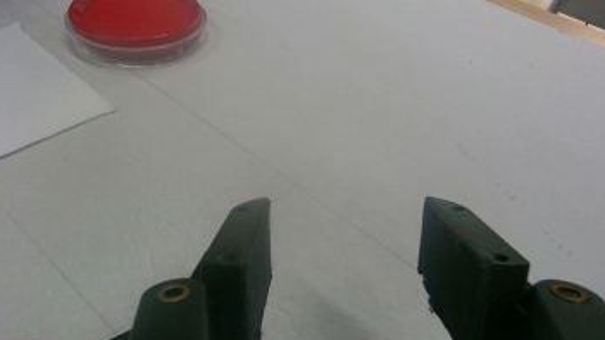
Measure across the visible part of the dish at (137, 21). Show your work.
Actual size ≈ 7.2 cm
Opposite edges: (69, 31), (202, 31)
Size in the image = 202 − 69 = 133 px
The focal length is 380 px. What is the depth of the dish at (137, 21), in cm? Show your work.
Distance = focal length × actual size ÷ size in the image = 380 × 7.2 ÷ 133 = 20.6 cm
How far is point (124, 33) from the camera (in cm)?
21.0
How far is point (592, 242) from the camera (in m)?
0.174
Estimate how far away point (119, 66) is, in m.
0.212
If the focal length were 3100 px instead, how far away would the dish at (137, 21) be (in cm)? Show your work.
Distance = focal length × actual size ÷ size in the image = 3100 × 7.2 ÷ 133 = 167.8 cm
